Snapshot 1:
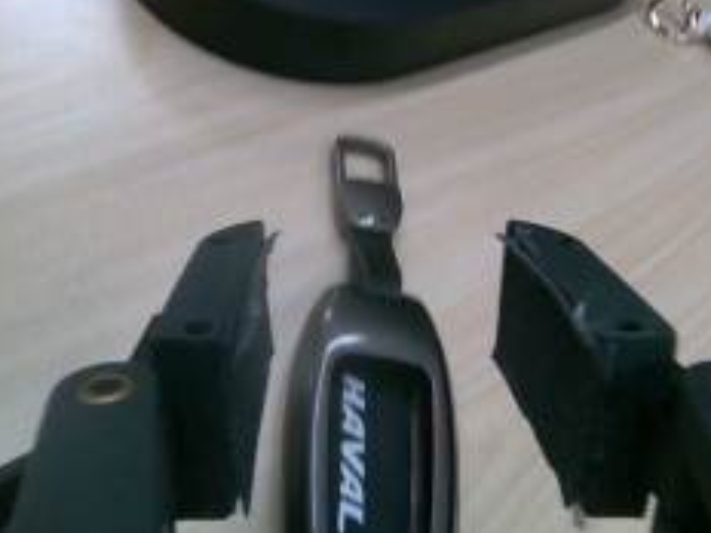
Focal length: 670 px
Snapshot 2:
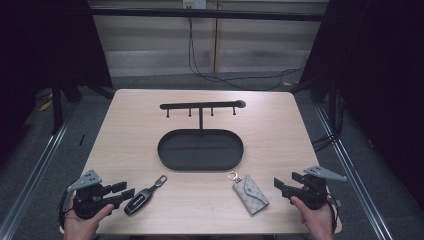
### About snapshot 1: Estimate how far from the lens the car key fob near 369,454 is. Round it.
15 centimetres.

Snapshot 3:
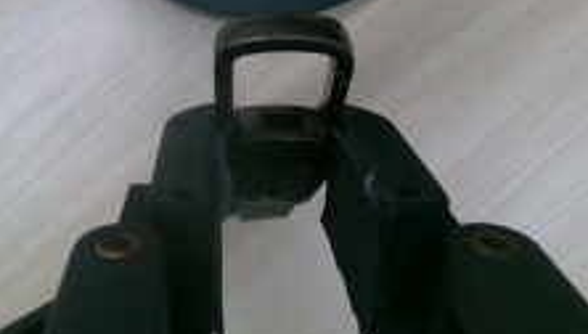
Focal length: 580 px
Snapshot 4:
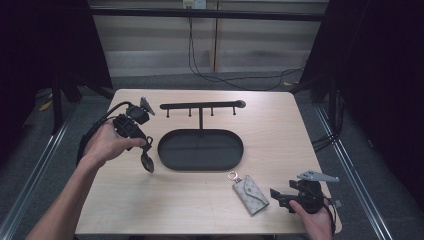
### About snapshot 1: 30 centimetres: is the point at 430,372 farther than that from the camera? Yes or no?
No.

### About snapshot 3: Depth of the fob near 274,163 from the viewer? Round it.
11 centimetres.

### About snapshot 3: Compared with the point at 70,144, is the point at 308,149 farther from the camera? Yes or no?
No.

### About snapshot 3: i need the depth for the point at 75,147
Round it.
23 centimetres.

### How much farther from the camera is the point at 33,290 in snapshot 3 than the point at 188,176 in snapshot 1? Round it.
4 centimetres.

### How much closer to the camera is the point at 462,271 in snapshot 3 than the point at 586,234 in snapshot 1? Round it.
17 centimetres.

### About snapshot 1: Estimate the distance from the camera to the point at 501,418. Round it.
19 centimetres.

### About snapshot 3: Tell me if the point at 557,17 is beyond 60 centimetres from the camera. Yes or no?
No.

